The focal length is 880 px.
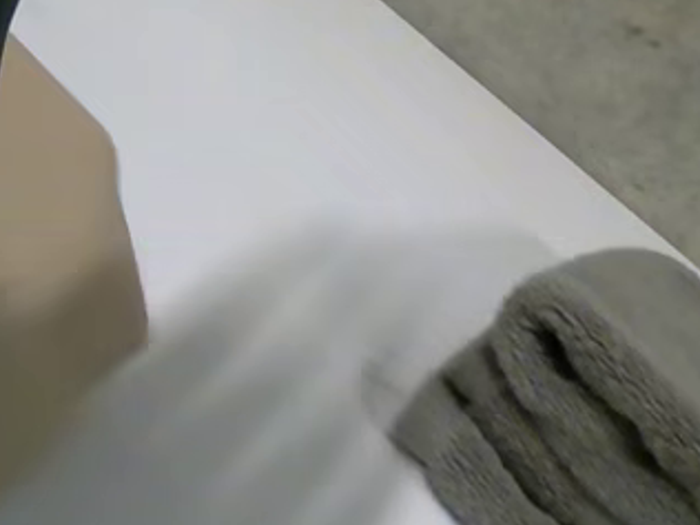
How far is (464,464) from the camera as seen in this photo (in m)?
0.304

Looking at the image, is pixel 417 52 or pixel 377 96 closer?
pixel 377 96

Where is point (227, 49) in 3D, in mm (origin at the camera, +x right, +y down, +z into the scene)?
(-64, -111, 452)

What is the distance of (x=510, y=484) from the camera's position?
11.88 inches

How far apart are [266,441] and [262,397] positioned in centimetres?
1.7

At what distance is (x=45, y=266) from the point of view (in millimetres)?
281

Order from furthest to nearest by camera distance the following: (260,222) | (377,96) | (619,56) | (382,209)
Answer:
(619,56) > (377,96) > (382,209) > (260,222)

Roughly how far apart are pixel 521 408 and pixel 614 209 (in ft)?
1.242

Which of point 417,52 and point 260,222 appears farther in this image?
point 417,52

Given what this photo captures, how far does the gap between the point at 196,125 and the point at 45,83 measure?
0.219 feet

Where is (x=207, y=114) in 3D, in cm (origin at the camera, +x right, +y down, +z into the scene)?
(-6.4, -6.8, 39.7)

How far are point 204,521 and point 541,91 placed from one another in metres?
0.494

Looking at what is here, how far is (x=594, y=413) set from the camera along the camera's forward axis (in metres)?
0.295

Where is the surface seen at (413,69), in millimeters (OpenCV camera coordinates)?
(45, -135, 602)

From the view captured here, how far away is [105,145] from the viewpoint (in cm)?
33.8

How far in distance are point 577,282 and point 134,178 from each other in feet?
0.553

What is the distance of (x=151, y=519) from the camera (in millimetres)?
244

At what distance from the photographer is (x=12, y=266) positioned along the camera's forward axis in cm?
27.4

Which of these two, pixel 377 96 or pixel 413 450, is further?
pixel 377 96

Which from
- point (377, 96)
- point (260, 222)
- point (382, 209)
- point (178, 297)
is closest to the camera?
point (178, 297)

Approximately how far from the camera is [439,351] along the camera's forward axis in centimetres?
37.1

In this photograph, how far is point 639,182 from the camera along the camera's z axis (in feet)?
2.171

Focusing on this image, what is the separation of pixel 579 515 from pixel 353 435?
0.263 feet
